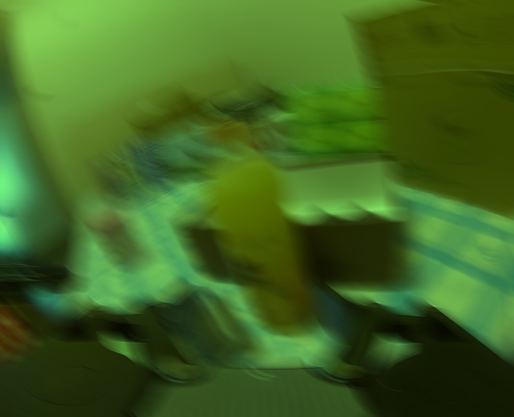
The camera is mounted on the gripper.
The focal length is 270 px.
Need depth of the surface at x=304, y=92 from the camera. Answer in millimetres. 680 mm
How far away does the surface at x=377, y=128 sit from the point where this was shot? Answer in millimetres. 595 mm
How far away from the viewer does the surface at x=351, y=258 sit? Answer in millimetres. 349 mm
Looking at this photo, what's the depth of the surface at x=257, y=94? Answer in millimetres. 1707 mm
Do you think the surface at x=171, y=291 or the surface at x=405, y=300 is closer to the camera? the surface at x=405, y=300
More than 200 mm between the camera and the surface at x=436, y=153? yes
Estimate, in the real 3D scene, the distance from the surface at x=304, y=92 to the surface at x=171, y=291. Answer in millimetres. 574 mm
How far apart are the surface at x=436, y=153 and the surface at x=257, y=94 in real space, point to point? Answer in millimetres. 1434 mm
